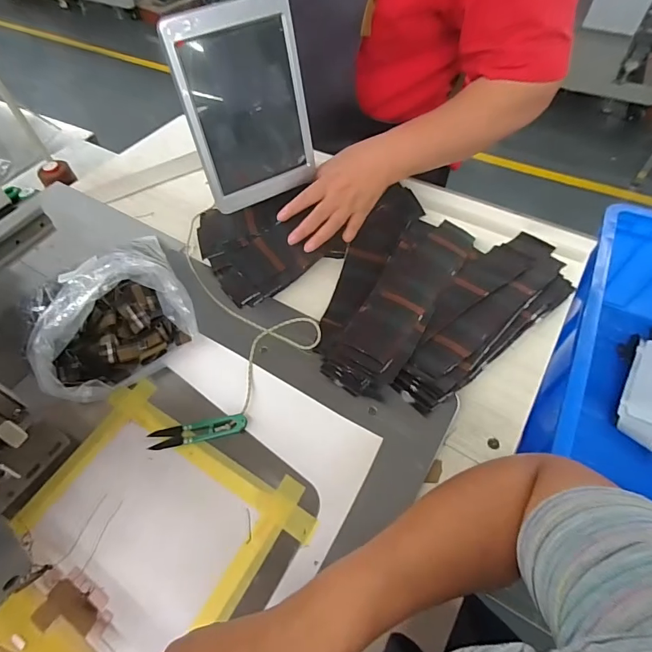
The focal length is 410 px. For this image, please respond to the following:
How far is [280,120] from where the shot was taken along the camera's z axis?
51.4 centimetres

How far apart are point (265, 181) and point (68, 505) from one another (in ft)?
1.43

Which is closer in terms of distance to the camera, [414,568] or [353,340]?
[414,568]

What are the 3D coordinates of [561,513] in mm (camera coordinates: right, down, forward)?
(146, 117, 270)

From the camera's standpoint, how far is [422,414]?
466mm

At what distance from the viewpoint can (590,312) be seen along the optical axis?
58.3cm

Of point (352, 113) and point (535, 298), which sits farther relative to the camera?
point (352, 113)

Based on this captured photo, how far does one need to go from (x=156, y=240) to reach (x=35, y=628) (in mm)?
464

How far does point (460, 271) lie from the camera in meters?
0.57

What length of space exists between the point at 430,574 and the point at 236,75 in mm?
513

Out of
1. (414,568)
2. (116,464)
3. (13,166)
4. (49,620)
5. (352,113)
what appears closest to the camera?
(414,568)

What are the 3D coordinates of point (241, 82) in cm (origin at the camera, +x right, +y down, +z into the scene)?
(-10.1, -28.1, 46.8)

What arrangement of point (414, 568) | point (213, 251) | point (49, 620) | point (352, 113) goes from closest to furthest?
1. point (414, 568)
2. point (49, 620)
3. point (213, 251)
4. point (352, 113)

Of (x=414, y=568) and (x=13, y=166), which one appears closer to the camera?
(x=414, y=568)

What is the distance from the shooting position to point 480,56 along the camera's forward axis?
54.2cm

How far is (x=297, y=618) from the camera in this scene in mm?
232

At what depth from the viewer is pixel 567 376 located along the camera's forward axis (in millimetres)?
525

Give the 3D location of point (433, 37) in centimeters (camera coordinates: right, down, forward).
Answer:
(14.0, -38.4, 55.8)

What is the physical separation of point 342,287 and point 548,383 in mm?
285

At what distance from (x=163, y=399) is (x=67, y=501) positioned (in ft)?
0.44

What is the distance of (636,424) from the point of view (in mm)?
674

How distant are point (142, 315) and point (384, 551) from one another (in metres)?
0.38

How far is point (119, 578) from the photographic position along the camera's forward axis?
1.200 feet
